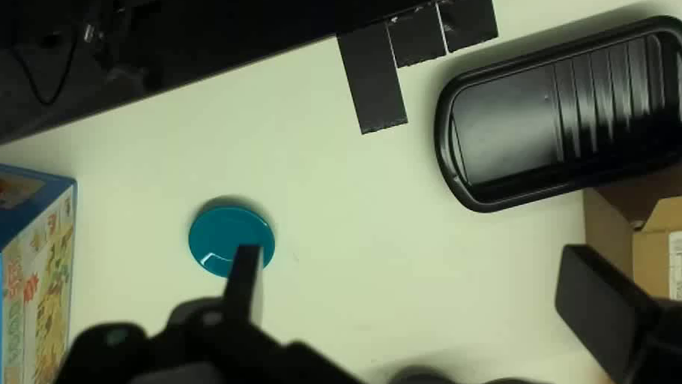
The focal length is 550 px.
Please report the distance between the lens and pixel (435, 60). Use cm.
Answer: Maybe 56.1 centimeters.
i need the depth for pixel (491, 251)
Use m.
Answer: 0.645 meters from the camera.
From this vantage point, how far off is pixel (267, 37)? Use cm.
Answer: About 85.1 centimeters from the camera.
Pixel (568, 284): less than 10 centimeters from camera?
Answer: No.
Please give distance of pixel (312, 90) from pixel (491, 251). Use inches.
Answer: Somewhere around 10.9 inches.
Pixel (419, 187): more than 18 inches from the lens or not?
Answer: Yes.
